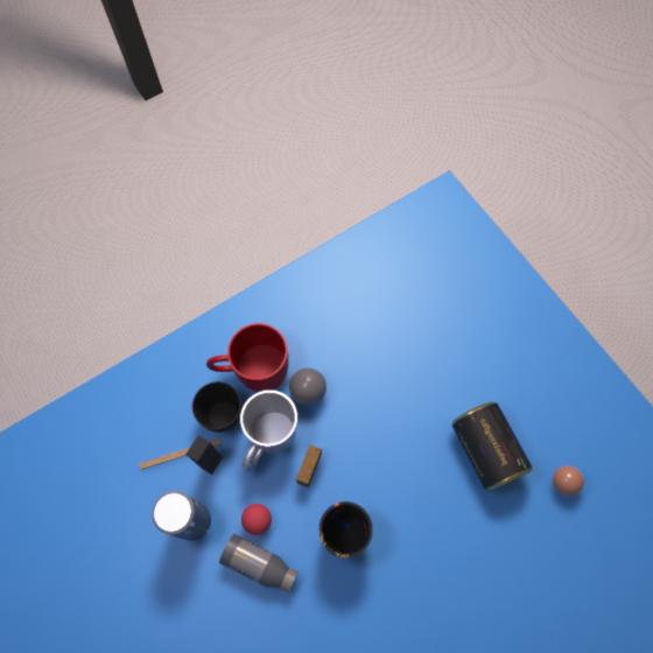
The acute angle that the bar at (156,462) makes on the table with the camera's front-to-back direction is 73 deg.
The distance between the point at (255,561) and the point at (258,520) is 5.3 centimetres.
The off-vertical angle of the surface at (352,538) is 90 deg.
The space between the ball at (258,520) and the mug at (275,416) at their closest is 4.4 centimetres.
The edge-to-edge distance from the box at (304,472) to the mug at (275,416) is 2.6 centimetres.
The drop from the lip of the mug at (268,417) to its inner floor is 9.2 centimetres.
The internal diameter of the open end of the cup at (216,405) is 6.7 centimetres.
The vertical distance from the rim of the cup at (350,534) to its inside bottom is 8.7 centimetres.
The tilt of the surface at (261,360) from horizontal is 0 deg.
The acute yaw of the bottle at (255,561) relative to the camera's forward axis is 64 deg.
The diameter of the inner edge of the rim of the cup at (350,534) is 6.2 centimetres.
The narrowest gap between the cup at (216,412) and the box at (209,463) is 2.0 centimetres.
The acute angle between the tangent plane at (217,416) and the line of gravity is 90 deg.
